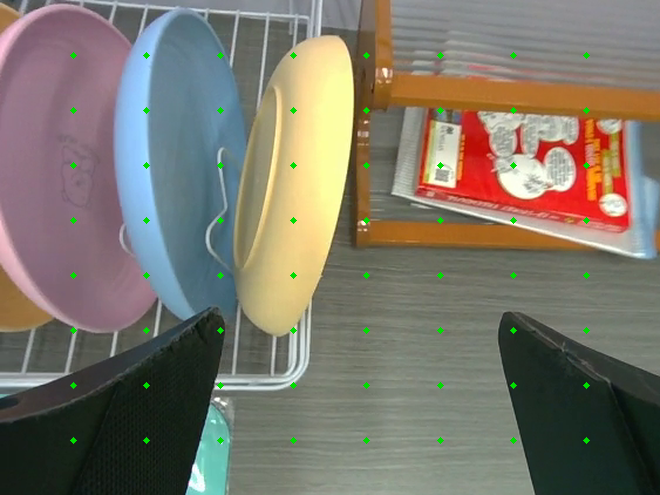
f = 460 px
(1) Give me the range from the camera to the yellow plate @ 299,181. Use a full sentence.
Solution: From the viewpoint of this photo, the yellow plate @ 299,181 is 9.0 in away.
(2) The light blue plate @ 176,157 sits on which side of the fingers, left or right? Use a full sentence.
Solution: From the hand's current position, the light blue plate @ 176,157 is to the left.
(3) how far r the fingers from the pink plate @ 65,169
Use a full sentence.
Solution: From the end effector fingertips to the pink plate @ 65,169 it is 9.5 in.
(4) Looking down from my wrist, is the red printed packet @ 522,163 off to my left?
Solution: No
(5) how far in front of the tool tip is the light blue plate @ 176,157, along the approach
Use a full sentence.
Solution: For the fingertips to be even with the light blue plate @ 176,157, the arm must advance 6.3 in.
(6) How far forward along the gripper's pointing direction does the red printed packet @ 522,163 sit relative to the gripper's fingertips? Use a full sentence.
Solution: Along where the gripper points, the separation between its tips and the red printed packet @ 522,163 is 10.1 in.
